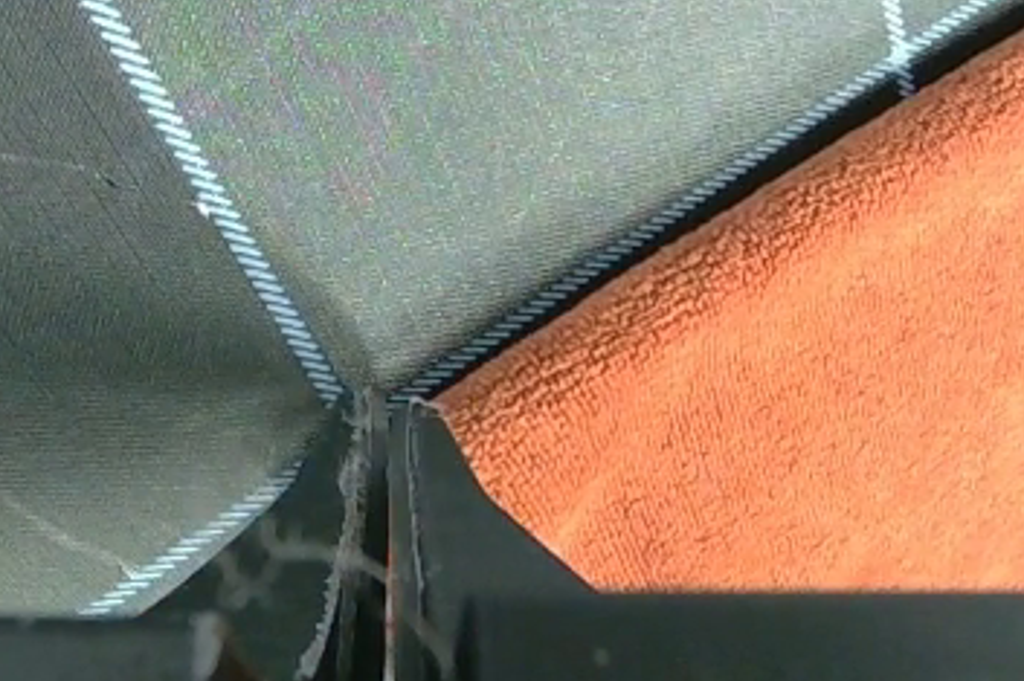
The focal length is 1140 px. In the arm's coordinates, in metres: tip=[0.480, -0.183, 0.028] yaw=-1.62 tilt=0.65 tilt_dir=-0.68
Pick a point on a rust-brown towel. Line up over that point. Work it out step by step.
Rust-brown towel: at (1010, 343)
Where the gripper would land: (356, 383)
Gap right in the picture: about 0.138 m
Gap up in the picture: about -0.020 m (measured in the arm's xy plane; from this camera angle, the point appears above the landing spot)
Picture right, in the arm's axes = (cos(yaw), sin(yaw)) = (cos(-1.62), sin(-1.62)) = (-0.049, -0.999)
Picture up, in the arm's axes = (-sin(yaw), cos(yaw)) = (0.999, -0.049)
Move = gap right * picture right + gap up * picture up = 0.138 * (-0.049, -0.999) + (-0.020) * (0.999, -0.049) = (-0.027, -0.137) m
New position = tip + move = (0.480, -0.183) + (-0.027, -0.137) = (0.453, -0.320) m
Length of the move = sqrt((-0.027)^2 + (-0.137)^2) = 0.140 m
Already lined up (within 0.02 m)? 0.140 >= 0.02, so no
